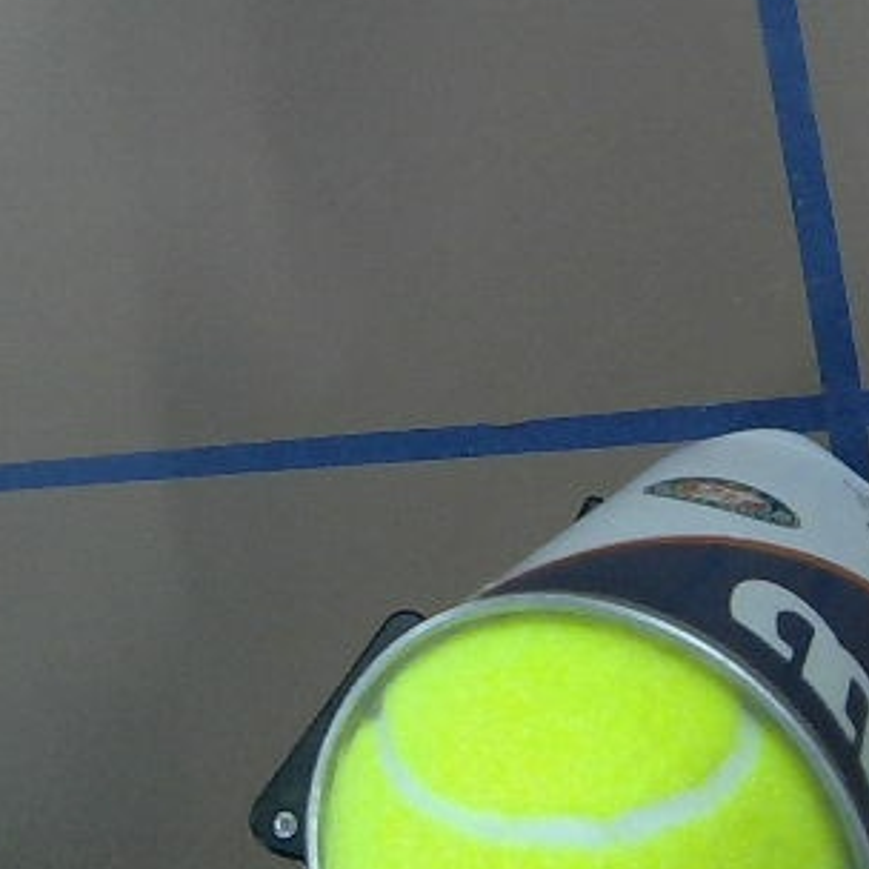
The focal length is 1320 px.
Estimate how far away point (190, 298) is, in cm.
45.3
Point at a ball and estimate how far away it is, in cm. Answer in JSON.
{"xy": [570, 758], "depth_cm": 15.5}
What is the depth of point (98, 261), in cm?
46.9
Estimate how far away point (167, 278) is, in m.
0.46
